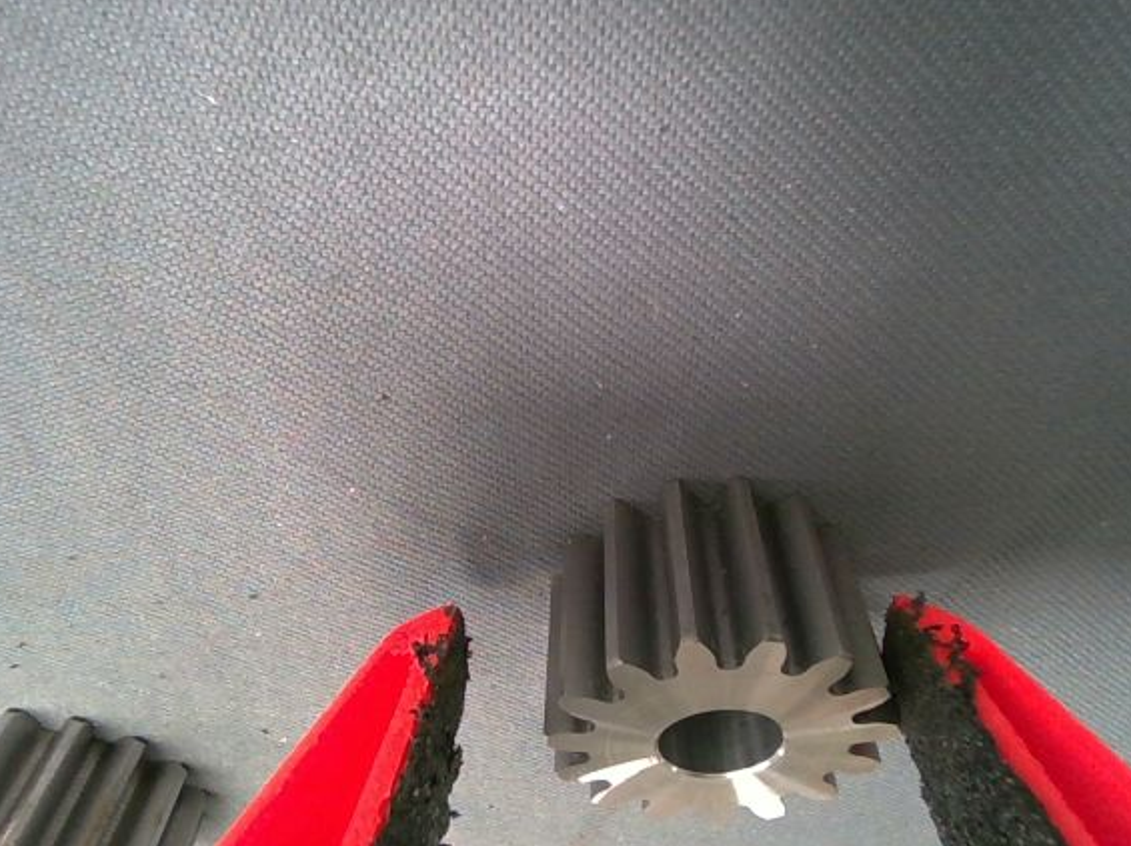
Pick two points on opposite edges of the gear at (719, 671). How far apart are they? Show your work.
Physical size ≈ 4.1 cm
Endpoints: (714, 503), (724, 821)
Size in the image = √((724 − 714)² + (821 − 503)²) = 318 px
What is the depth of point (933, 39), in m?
0.066
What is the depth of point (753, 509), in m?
0.095
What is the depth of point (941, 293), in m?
0.081
